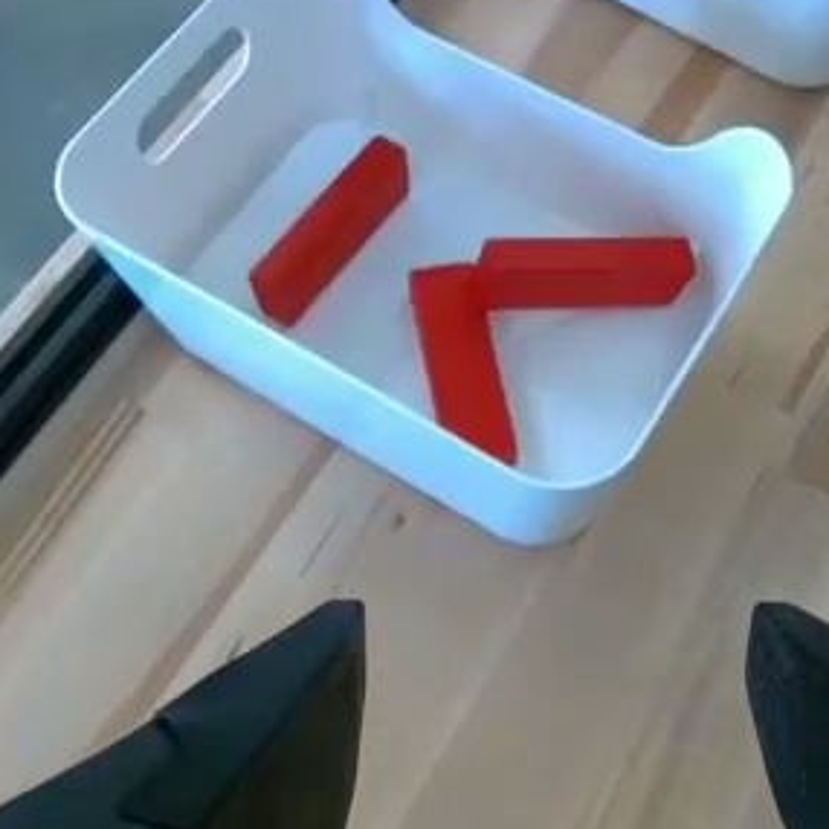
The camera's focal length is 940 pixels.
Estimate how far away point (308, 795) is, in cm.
8.1
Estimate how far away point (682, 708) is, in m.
0.304
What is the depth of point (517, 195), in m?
0.366
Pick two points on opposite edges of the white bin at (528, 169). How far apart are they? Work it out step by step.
Real size ≈ 20.9 cm
Opposite edges: (150, 55), (687, 366)
Apparent size = √((687 − 150)² + (366 − 55)²) = 621 px
